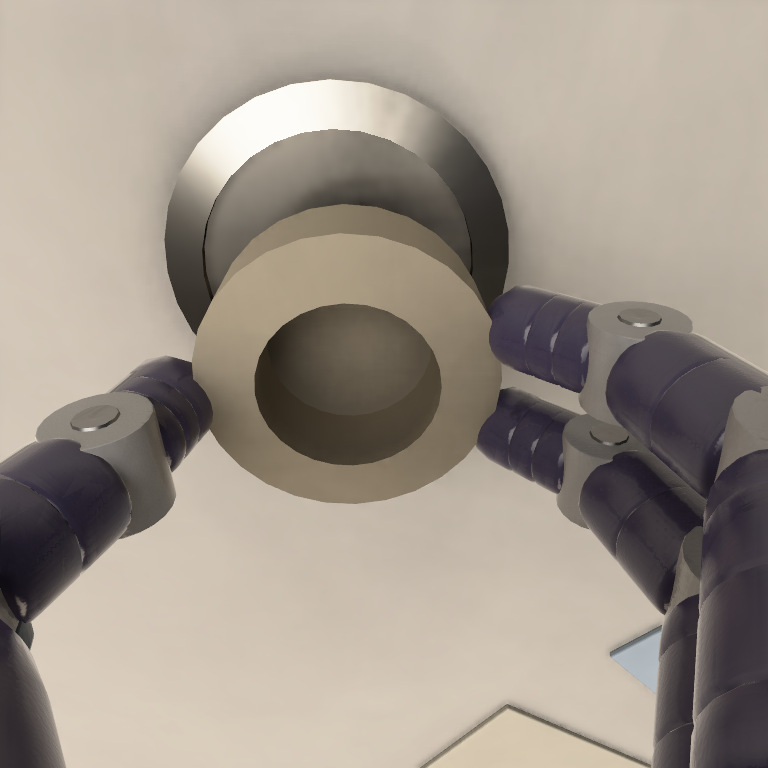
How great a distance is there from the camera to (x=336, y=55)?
0.144m

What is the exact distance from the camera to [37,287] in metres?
0.171

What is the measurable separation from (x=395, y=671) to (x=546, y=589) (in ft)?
0.251

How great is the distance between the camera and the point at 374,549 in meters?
0.229

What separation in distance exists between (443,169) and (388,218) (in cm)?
3.9

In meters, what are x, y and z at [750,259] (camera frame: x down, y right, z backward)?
(-0.035, 0.103, -0.175)

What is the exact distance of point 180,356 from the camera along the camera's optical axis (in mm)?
184

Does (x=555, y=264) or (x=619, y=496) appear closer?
(x=619, y=496)

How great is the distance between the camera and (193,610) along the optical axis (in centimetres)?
24.3

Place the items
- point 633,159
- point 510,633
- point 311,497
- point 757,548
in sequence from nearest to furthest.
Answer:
point 757,548 < point 311,497 < point 633,159 < point 510,633

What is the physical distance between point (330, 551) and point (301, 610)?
0.113 feet

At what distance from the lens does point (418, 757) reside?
0.305 meters

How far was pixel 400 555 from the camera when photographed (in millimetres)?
231

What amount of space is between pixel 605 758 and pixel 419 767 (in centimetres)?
9.1

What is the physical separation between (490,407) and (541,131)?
76 mm

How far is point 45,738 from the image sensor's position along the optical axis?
61mm

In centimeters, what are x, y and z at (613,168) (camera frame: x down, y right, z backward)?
(-5.5, 5.9, -16.0)

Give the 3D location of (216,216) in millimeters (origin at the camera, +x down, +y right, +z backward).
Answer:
(-42, -42, -157)

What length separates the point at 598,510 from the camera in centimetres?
10.5

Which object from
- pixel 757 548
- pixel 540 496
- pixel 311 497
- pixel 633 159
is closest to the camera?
pixel 757 548

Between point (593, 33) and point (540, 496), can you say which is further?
point (540, 496)

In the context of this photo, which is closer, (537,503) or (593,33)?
(593,33)

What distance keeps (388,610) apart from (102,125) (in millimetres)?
193
